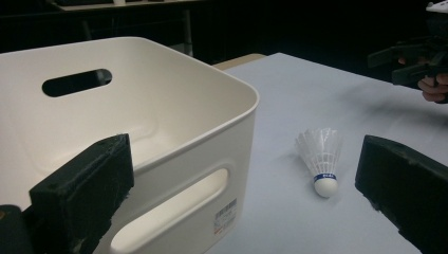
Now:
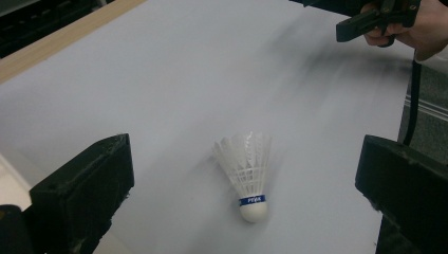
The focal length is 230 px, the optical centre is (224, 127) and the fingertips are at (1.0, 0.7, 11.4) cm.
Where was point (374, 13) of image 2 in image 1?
[424, 65]
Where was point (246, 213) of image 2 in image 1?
[318, 187]
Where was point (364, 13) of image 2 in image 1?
[415, 64]
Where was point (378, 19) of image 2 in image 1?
[427, 70]
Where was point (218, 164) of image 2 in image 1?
[296, 158]
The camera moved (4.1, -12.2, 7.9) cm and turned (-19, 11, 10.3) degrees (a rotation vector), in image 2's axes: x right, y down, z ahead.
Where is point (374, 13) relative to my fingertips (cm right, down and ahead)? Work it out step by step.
Same point in image 1: (424, 65)
Lens distortion: small
Without the rotation = (424, 65) rotated by (19, -11, -10.3) degrees = (362, -47)
Shift in y = -47 - 13 = -60 px
Pixels from centre = -47 - 127 = -174 px
Depth = (focal length * move down - pixels from centre * move ahead) / shift = (230 * (-12.2) - (-174) * 7.9) / (-60) = (-2806 - (-1374.6)) / (-60) = -1431.4 / (-60) = 23.9 cm
Right of the camera ~ 15.8 cm
Down from the camera ~ -11.9 cm
From the fingertips = (right, down, depth) - fingertips = (15.8, -11.9, 23.9) - (1.0, 0.7, 11.4) = (14.8, -12.6, 12.5) cm
Would the fingertips close on that exact spot? no
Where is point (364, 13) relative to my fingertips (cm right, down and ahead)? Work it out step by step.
Same point in image 1: (415, 64)
Lens distortion: small
Without the rotation = (415, 64) rotated by (19, -11, -10.3) degrees = (354, -47)
Shift in y = -47 - 13 = -60 px
Pixels from centre = -47 - 127 = -174 px
Depth = (focal length * move down - pixels from centre * move ahead) / shift = (230 * (-12.2) - (-174) * 7.9) / (-60) = (-2806 - (-1374.6)) / (-60) = -1431.4 / (-60) = 23.9 cm
Right of the camera ~ 14.7 cm
Down from the camera ~ -11.9 cm
From the fingertips = (right, down, depth) - fingertips = (14.7, -11.9, 23.9) - (1.0, 0.7, 11.4) = (13.7, -12.6, 12.5) cm
Would the fingertips close on that exact spot? no
